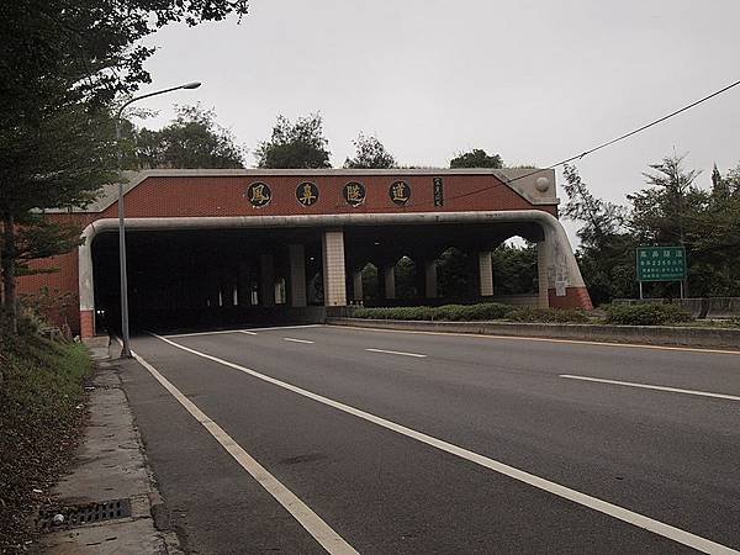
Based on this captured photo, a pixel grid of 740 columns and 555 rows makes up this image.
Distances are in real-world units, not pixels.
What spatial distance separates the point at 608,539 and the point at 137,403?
10.5m

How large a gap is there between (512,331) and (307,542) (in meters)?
19.9

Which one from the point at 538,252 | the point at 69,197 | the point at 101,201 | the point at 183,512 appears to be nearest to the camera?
the point at 183,512

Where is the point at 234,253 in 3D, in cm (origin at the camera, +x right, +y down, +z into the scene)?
(-1064, -190, 6259)

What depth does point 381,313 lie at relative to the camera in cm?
3744

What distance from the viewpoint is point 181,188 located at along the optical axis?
1724 inches

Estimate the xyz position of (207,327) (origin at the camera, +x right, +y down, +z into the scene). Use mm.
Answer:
(-10349, 3187, 50688)

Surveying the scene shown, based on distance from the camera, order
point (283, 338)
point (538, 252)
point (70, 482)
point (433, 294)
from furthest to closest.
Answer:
point (433, 294), point (538, 252), point (283, 338), point (70, 482)

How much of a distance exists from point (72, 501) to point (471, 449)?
151 inches

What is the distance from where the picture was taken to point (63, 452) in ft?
30.7

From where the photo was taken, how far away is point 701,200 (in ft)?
165

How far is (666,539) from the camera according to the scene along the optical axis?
16.5 feet

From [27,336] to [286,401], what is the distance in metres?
10.1

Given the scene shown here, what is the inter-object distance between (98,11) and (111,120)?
8683 mm

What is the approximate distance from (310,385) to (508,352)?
19.6 feet

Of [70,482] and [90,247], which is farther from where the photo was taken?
[90,247]

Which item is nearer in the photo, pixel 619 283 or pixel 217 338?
pixel 217 338

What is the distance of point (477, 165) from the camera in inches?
3071

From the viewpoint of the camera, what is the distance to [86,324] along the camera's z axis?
40.3 m

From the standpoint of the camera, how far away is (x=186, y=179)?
43.9 m

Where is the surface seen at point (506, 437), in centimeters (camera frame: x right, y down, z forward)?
(146, 172, 854)

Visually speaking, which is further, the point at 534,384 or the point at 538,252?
the point at 538,252

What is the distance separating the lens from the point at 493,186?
4850cm
